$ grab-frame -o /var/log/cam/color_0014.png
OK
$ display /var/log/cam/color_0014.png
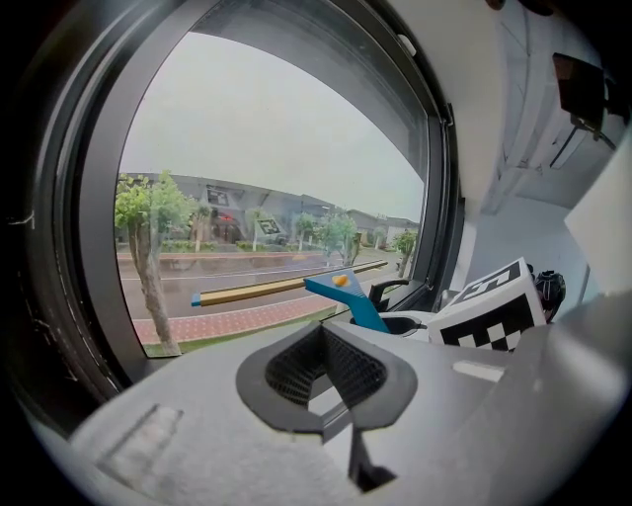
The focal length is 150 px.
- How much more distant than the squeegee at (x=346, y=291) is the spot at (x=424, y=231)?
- 333mm.
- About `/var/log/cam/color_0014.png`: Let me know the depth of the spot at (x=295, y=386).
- Approximately 72mm.
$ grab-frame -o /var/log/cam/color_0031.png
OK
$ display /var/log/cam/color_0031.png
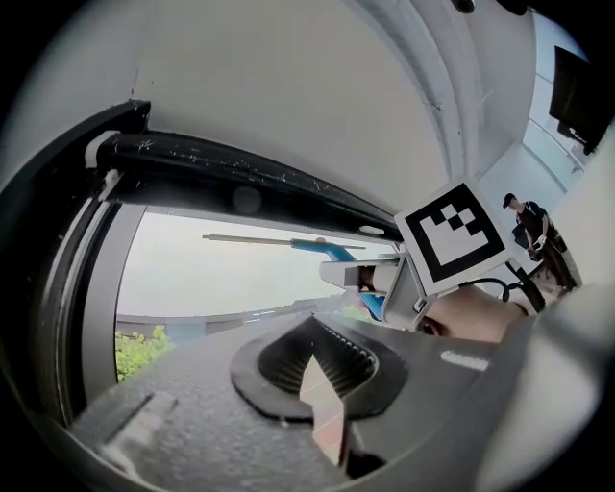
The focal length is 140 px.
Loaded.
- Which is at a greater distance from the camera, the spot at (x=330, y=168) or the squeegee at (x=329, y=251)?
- The spot at (x=330, y=168) is farther.
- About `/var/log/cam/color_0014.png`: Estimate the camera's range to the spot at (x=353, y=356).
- Estimated at 71mm.
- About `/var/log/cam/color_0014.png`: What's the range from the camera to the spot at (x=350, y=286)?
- Roughly 188mm from the viewpoint.
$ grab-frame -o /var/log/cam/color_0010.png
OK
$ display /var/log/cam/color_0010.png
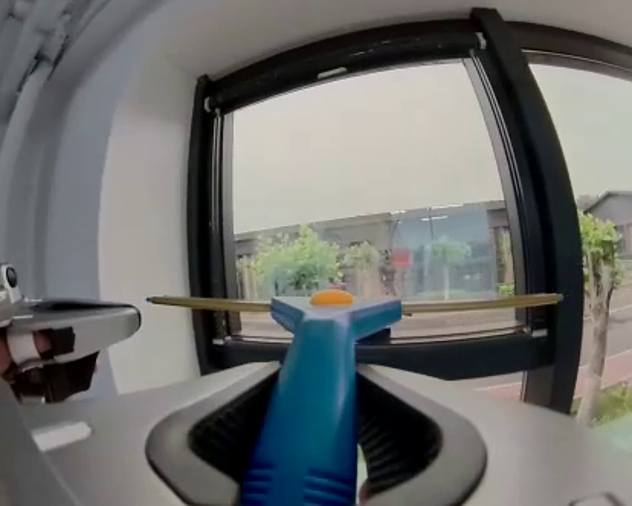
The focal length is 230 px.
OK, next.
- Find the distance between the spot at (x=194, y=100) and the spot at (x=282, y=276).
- I get 651mm.
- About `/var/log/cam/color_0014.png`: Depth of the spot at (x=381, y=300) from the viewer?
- About 302mm.
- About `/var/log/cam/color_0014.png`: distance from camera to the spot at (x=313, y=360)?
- The depth is 92mm.
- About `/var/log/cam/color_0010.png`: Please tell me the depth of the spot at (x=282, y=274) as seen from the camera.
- It's 660mm away.
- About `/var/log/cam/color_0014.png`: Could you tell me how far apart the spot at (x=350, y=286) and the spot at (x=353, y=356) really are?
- About 119mm apart.
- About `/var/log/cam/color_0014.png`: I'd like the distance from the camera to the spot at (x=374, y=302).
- Close to 291mm.
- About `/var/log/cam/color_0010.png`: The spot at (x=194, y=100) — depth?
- 633mm or so.
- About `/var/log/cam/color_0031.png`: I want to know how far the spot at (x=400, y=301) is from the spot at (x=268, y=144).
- Approximately 295mm.
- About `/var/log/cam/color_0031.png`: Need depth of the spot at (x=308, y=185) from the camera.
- 173mm, roughly.
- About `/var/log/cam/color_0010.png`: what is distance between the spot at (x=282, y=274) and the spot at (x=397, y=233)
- Somewhere around 337mm.
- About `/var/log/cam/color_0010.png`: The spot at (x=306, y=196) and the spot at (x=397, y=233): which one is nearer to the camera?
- The spot at (x=397, y=233), by the look of it.
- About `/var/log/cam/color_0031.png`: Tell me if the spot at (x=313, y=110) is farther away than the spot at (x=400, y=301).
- Yes
